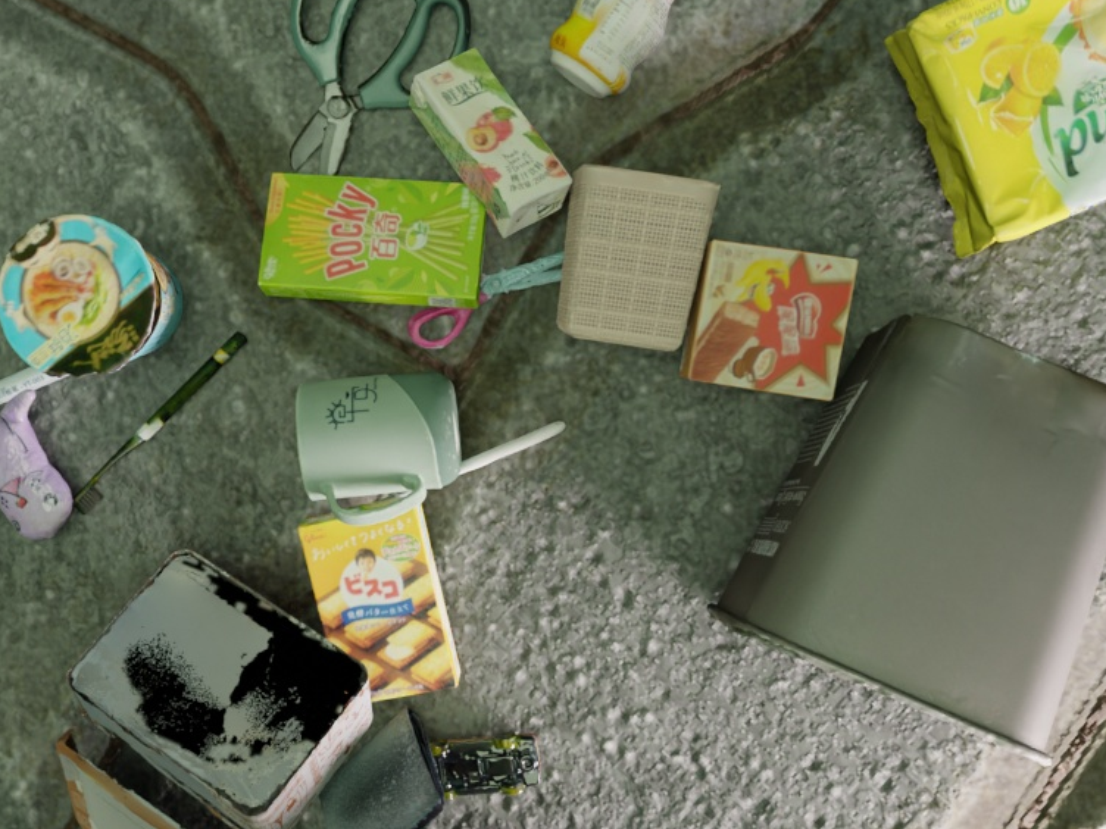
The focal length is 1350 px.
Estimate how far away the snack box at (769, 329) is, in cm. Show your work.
Edge pixels: (695, 307), (847, 329)
Physical span ≈ 10.2 cm
Span in pixels = √((847 − 695)² + (329 − 307)²) = 154 px
Depth = focal length × physical span / span in pixels = 1350 × 10.2 / 154 = 89.4 cm
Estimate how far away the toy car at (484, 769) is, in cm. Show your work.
Edge pixels: (437, 771), (539, 762)
Physical span ≈ 7.4 cm
Span in pixels = √((539 − 437)² + (771 − 762)²) = 102 px
Depth = focal length × physical span / span in pixels = 1350 × 7.4 / 102 = 97.9 cm
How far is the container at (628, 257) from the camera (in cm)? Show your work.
Edge pixels: (649, 172), (623, 346)
Physical span ≈ 11.8 cm
Span in pixels = √((649 − 623)² + (346 − 172)²) = 176 px
Depth = focal length × physical span / span in pixels = 1350 × 11.8 / 176 = 90.5 cm
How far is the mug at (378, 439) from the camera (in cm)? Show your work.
Edge pixels: (296, 448), (460, 448)
Physical span ≈ 11.3 cm
Span in pixels = 460 − 296 = 164 px
Depth = focal length × physical span / span in pixels = 1350 × 11.3 / 164 = 93.0 cm
